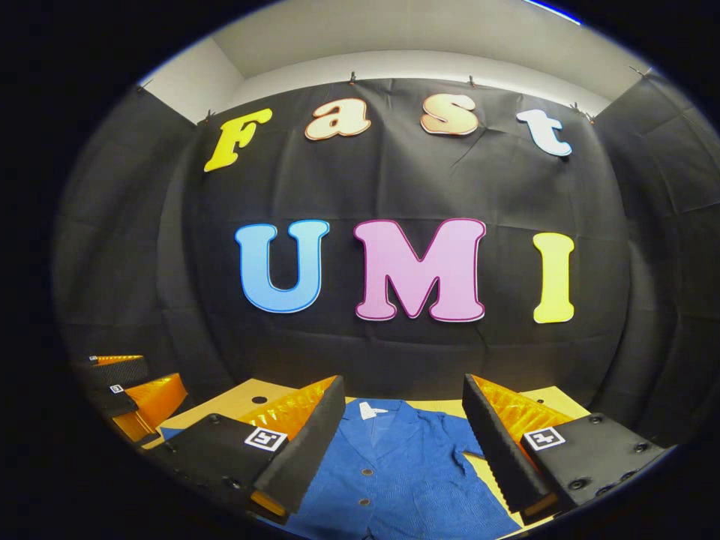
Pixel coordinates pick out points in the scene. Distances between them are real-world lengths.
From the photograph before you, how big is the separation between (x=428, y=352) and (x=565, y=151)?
99.6cm

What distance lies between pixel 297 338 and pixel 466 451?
60.3 centimetres

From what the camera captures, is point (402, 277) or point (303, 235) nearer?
point (402, 277)

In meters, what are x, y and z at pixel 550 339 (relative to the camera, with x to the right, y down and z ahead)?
(0.575, 0.245, 0.539)

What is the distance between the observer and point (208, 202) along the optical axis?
0.694 meters

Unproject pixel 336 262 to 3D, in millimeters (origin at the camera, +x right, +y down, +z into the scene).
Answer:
(-69, -26, 695)

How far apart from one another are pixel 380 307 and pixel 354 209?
1.072 ft

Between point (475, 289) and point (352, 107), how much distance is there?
833 millimetres

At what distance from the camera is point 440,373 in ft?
2.064

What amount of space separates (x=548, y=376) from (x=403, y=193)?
0.835 m

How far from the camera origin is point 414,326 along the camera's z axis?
64.0 cm

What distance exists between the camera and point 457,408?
0.565 metres

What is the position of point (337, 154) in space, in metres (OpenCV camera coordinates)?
(-0.088, -0.426, 0.704)

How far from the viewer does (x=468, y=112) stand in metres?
0.636

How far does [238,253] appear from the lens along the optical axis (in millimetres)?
721

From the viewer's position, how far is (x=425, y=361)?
0.638 meters

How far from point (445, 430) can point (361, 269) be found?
1.799 feet

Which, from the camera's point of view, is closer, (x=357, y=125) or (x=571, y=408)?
(x=571, y=408)

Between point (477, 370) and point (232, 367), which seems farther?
point (232, 367)

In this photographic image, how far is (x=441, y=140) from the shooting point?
64.0 centimetres

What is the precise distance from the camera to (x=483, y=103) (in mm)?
630
